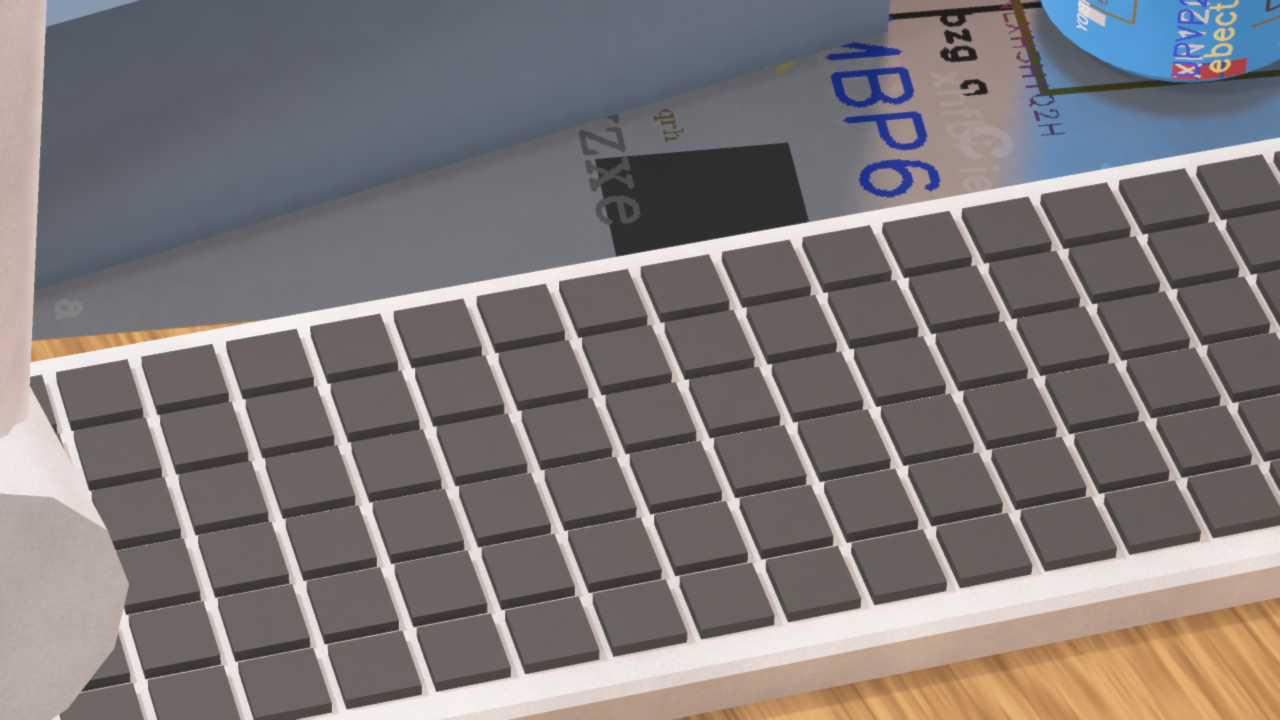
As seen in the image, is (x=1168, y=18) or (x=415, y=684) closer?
(x=415, y=684)

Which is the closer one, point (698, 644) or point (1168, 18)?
point (698, 644)

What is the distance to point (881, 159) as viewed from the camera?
1.197 meters

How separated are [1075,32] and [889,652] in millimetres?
210

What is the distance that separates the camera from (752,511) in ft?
3.567

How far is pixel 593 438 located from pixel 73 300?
0.133 metres

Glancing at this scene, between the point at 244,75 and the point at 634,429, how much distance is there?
0.408 ft

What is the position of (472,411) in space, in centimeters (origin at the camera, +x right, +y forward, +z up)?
(-3.6, 110.9, -1.1)

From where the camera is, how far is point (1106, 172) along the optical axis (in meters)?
1.174

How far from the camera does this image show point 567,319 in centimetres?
113.4

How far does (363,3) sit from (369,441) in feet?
0.355

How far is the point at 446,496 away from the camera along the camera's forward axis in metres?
1.089

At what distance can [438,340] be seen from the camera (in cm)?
112.4

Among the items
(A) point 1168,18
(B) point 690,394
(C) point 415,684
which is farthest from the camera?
(A) point 1168,18

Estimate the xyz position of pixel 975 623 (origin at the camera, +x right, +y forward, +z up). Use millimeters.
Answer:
(70, 1071, -55)

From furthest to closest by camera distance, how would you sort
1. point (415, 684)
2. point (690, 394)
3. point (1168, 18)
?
point (1168, 18), point (690, 394), point (415, 684)

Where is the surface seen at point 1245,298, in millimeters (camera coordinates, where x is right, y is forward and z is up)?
(135, 1139, 14)

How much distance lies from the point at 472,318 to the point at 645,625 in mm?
104

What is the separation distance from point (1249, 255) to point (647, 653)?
7.20 inches

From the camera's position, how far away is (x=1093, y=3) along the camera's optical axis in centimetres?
120.7

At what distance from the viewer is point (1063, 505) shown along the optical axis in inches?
42.93

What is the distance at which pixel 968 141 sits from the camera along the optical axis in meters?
1.202
